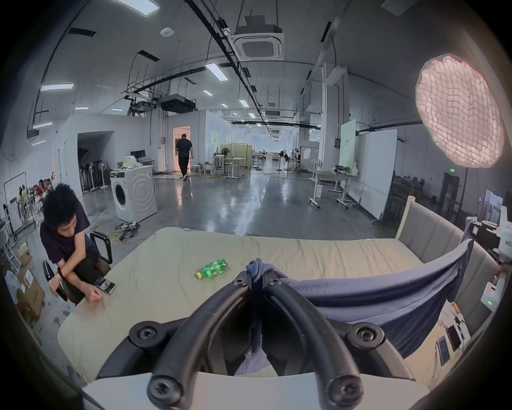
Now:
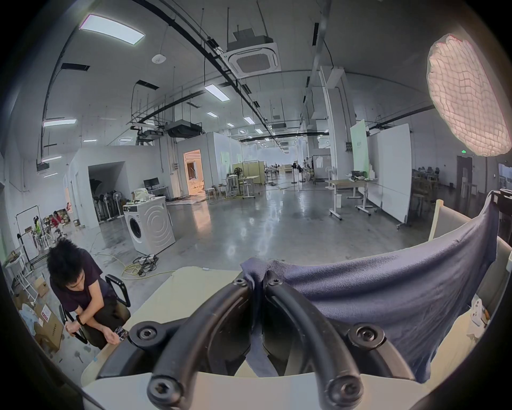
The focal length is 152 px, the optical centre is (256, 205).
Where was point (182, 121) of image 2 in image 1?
[176, 96]
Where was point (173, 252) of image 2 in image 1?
[155, 221]
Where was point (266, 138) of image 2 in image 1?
[258, 124]
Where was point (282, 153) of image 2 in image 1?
[271, 140]
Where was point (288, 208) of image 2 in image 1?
[270, 192]
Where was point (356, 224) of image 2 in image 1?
[333, 214]
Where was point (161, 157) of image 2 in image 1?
[150, 130]
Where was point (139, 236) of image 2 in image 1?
[123, 203]
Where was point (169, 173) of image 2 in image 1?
[156, 147]
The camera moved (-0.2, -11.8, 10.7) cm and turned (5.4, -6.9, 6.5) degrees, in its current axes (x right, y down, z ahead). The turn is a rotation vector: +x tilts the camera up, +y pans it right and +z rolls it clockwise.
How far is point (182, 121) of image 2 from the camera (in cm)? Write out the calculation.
In image 1: (176, 96)
Lens distortion: too large to triangulate
Estimated depth: about 517.7 cm
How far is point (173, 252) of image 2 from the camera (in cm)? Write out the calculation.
In image 1: (155, 221)
Lens distortion: too large to triangulate
Estimated depth: about 211.7 cm
